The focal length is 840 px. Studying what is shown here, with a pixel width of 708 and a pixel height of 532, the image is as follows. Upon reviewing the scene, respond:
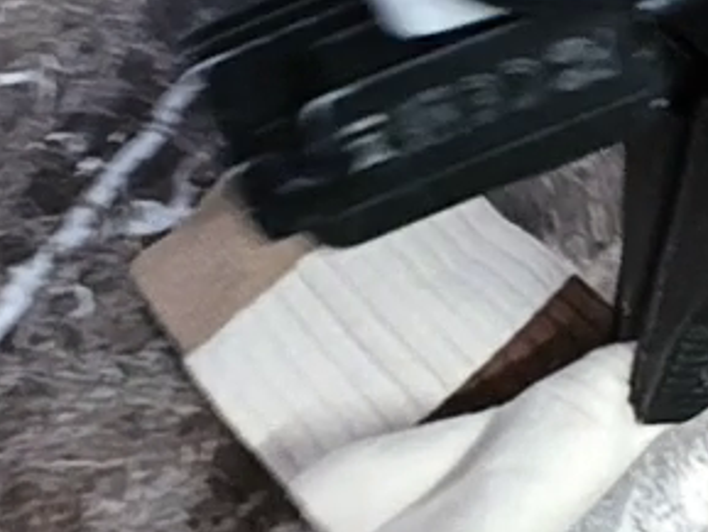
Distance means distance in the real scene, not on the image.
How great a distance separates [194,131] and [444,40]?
0.436 ft

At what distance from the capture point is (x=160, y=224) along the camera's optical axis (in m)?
0.195

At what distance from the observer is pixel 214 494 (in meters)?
0.175

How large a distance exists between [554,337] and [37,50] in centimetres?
14.7

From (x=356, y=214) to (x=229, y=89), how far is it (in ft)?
0.067

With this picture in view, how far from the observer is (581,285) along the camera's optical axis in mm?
178

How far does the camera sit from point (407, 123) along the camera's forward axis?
0.283 ft

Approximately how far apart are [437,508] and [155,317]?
3.16 inches

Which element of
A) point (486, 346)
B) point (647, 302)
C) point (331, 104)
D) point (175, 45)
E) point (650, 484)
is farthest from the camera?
point (175, 45)

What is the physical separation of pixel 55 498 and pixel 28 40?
4.54 inches

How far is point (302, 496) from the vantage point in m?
0.151

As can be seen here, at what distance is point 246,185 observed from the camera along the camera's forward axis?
0.087 metres

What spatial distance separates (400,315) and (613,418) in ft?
0.159

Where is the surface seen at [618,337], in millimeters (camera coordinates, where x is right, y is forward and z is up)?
(53, 162, -14)

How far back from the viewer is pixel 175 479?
0.572 feet

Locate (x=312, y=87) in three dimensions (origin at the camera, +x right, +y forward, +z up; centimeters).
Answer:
(-0.4, 8.2, 1.8)

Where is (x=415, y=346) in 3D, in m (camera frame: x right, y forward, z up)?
(0.012, 0.171, -0.016)

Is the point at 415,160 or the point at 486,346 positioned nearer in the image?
the point at 415,160

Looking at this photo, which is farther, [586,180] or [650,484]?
[586,180]

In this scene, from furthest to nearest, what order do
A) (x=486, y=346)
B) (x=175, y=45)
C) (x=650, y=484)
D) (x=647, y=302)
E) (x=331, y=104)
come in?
(x=175, y=45) → (x=650, y=484) → (x=486, y=346) → (x=647, y=302) → (x=331, y=104)

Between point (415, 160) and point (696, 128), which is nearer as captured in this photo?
point (415, 160)

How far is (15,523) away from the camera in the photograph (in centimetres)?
16.4

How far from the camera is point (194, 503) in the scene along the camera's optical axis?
17.3 cm
